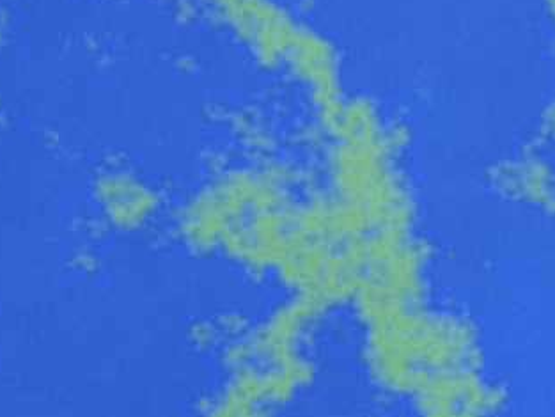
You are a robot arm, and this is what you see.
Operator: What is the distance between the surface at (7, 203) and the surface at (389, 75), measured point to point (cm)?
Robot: My estimate is 7.4 cm.
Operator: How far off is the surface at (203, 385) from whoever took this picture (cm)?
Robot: Depth: 22.2 cm.
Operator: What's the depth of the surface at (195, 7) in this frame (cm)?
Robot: I'd say 20.2 cm.
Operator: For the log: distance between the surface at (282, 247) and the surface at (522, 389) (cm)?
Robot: approx 5.6 cm
